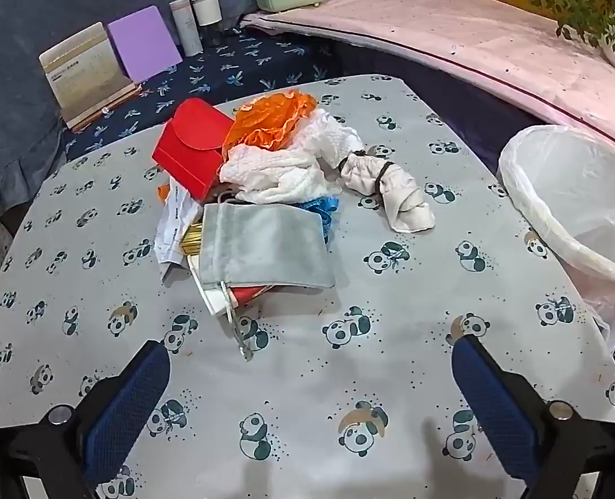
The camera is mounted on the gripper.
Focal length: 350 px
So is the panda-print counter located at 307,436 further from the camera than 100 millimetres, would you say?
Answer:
Yes.
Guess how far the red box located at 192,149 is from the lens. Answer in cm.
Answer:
29.7 centimetres.
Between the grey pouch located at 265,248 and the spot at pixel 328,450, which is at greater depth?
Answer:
The grey pouch located at 265,248 sits farther back.
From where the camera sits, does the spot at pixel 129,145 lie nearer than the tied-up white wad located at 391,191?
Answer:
No.
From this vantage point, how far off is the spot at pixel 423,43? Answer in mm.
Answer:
Around 510 millimetres.
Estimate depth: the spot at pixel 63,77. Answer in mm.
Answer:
Approximately 687 millimetres.
